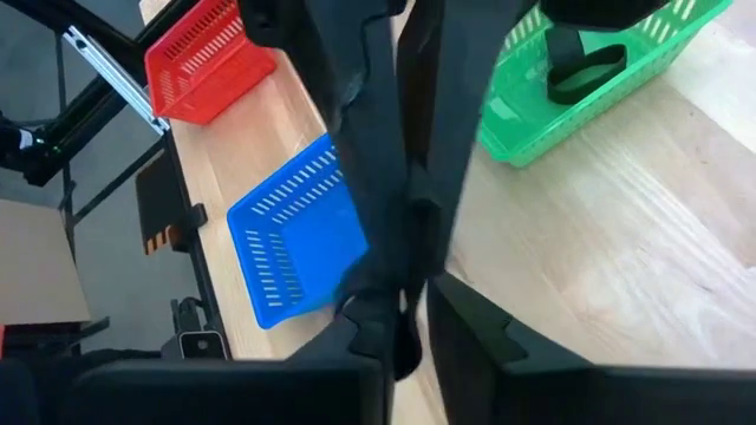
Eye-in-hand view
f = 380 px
Prompt: Which is the shorter reach from the fingertips, the blue basket located at (298, 236) or the green basket located at (526, 124)? Format: JSON
Response: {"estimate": "green basket"}

